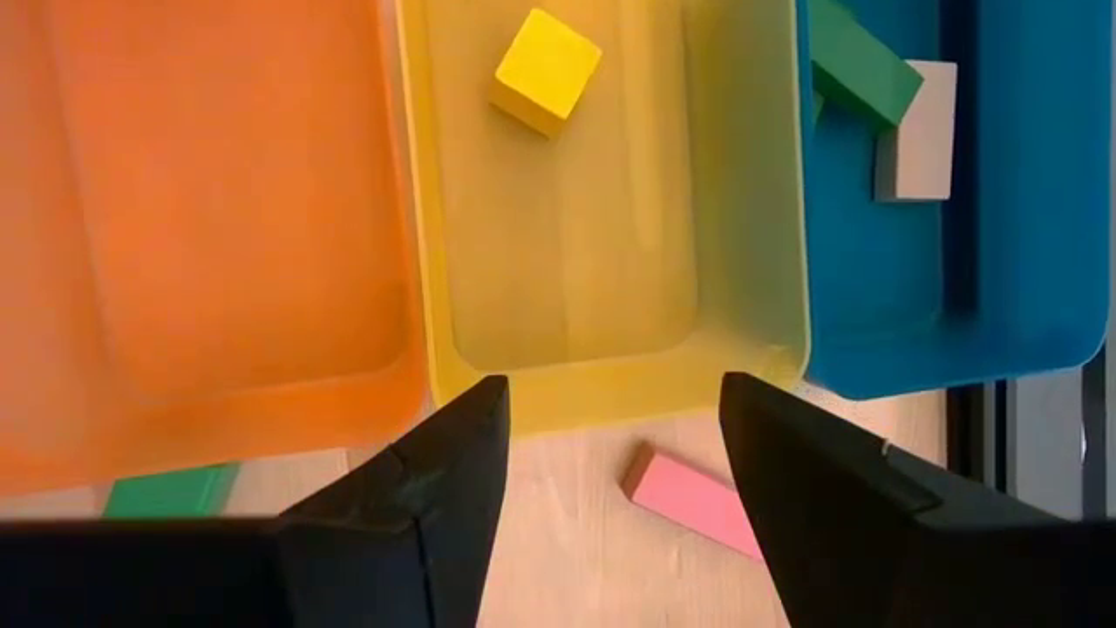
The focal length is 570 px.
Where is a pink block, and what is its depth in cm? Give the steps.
Location: (668, 487)
Opposite edges: (690, 527), (713, 479)
Apparent size = √((713 − 690)² + (527 − 479)²) = 53 px
True size ≈ 2.4 cm
Distance from the camera = focal length × true size ÷ apparent size = 570 × 2.4 ÷ 53 = 25.8 cm
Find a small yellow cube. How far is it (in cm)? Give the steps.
Location: (551, 58)
Opposite edges: (508, 52), (579, 93)
Apparent size = √((579 − 508)² + (93 − 52)²) = 82 px
True size ≈ 2.9 cm
Distance from the camera = focal length × true size ÷ apparent size = 570 × 2.9 ÷ 82 = 20.2 cm
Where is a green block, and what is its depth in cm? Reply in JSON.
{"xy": [865, 79], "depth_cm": 22.7}
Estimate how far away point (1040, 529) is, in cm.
4.4
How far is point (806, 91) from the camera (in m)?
0.186
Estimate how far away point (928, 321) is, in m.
0.274
